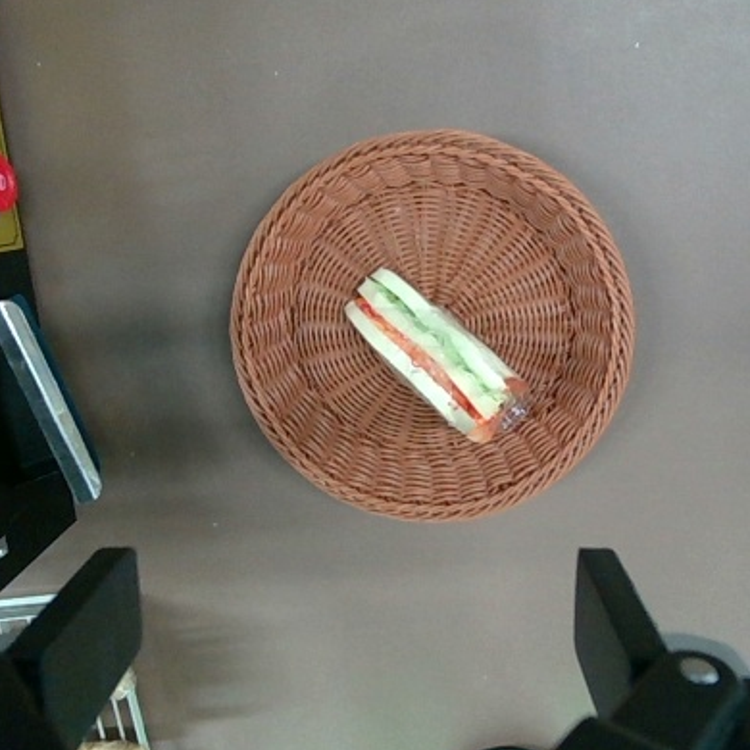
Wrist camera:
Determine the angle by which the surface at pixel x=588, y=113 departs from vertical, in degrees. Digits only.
90

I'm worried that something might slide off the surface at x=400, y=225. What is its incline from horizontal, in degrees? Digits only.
3

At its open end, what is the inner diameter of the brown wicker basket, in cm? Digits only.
27

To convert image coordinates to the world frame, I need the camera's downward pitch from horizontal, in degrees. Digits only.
71

